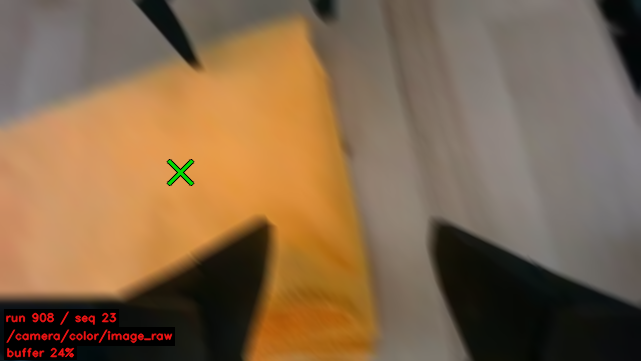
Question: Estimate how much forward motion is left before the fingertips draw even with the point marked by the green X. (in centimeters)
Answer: 5.1 cm

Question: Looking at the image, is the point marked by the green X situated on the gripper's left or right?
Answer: left

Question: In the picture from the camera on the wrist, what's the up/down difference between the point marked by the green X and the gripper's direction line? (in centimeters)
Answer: 0.8 cm up

